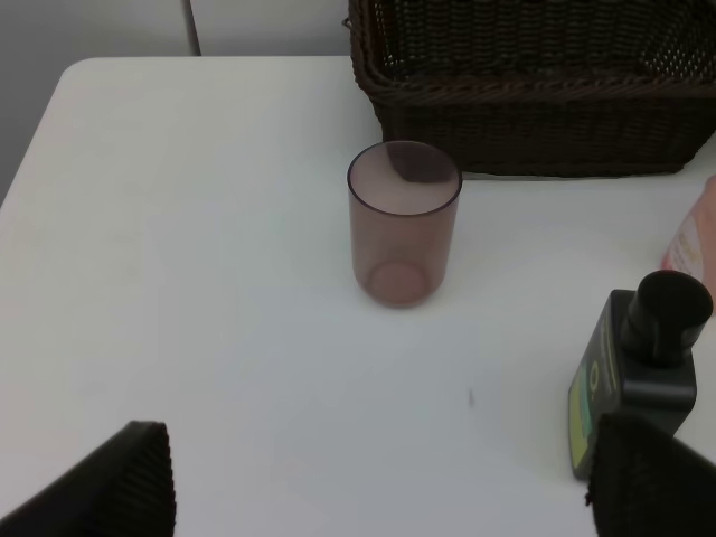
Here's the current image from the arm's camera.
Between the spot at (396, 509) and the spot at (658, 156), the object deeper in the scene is the spot at (658, 156).
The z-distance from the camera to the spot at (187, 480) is 38.8 cm.
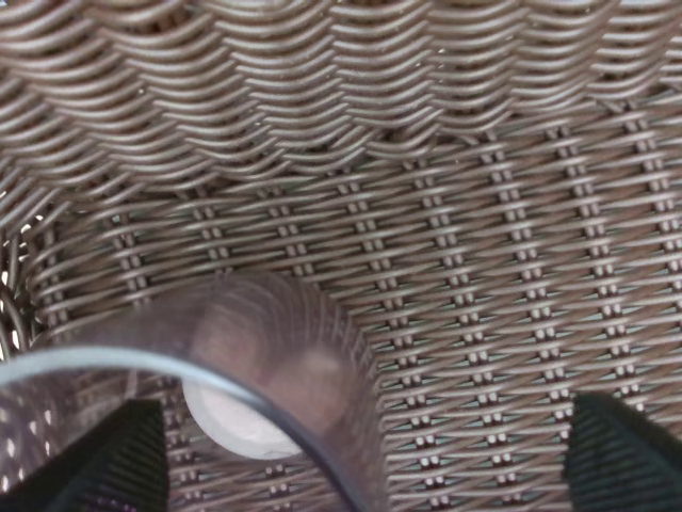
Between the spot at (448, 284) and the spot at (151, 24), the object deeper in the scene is the spot at (448, 284).
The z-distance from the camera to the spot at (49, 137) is 14.8 cm.
